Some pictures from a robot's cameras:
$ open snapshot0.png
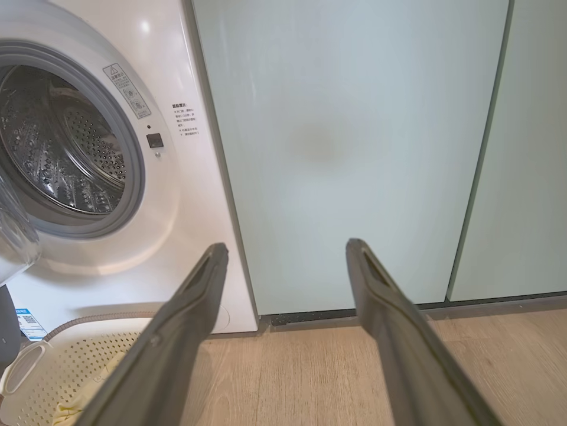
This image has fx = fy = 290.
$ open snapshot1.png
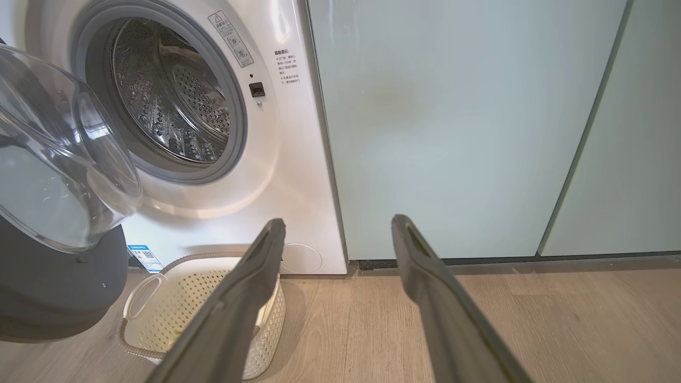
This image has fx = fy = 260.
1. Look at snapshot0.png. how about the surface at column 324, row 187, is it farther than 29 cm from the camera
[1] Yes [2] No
[1]
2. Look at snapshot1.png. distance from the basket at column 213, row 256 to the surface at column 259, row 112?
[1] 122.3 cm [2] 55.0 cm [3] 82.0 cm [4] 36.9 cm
[4]
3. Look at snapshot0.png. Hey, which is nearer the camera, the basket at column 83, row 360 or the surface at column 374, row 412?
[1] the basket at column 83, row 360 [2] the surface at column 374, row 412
[2]
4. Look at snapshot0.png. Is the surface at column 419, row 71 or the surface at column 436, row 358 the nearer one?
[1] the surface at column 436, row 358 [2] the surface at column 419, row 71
[1]
